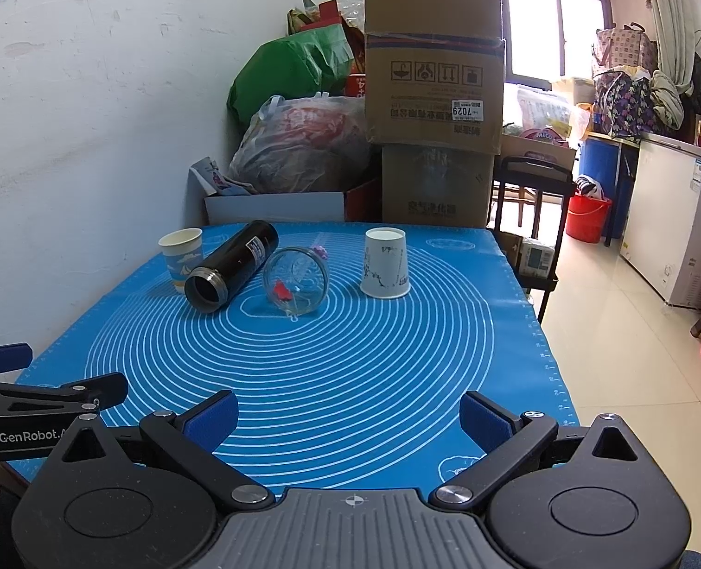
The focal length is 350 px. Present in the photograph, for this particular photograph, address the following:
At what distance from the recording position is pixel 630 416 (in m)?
0.747

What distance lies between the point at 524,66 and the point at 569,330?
2.643 m

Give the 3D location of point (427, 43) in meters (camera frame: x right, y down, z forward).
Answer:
(0.138, -0.449, 0.514)

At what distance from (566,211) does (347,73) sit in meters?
0.782

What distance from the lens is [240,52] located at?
883 mm

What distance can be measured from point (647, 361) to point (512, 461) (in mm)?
1426

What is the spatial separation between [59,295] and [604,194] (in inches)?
107.23

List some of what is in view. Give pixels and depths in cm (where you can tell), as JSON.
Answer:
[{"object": "red bucket", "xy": [588, 216], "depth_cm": 184.9}, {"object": "white freezer", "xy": [671, 220]}, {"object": "white paper cup", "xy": [386, 262], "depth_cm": 43.6}, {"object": "blue mat", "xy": [309, 359], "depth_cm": 35.3}, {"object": "black flask", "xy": [233, 269], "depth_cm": 45.0}, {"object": "clear glass cup", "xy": [296, 282]}]

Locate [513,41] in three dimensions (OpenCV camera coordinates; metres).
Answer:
(1.459, -2.270, 2.334)

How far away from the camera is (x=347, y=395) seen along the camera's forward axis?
11.99 inches

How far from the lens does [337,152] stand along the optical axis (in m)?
0.777

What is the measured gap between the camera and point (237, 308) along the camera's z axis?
0.450 metres

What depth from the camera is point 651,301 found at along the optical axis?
1284 mm

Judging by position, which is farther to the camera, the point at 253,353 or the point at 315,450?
the point at 253,353

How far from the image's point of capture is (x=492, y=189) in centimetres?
71.5

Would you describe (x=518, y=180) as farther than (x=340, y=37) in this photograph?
No

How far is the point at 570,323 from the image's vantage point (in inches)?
46.89

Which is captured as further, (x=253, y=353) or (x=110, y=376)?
(x=253, y=353)
